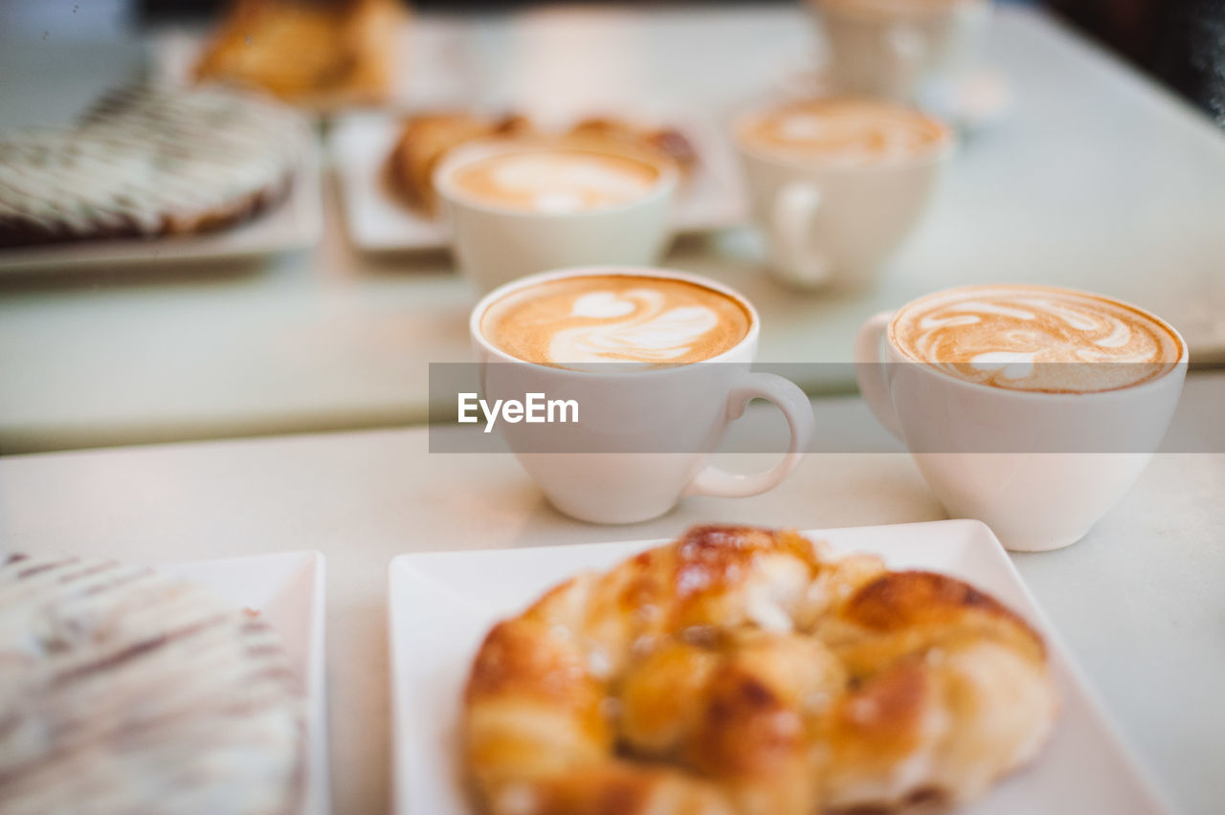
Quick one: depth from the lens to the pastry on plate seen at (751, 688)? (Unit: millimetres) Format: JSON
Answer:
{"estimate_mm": 431}
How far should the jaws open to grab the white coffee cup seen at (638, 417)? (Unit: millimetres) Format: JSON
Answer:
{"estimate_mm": 102}
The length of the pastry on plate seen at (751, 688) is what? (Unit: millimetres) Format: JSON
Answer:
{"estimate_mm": 151}
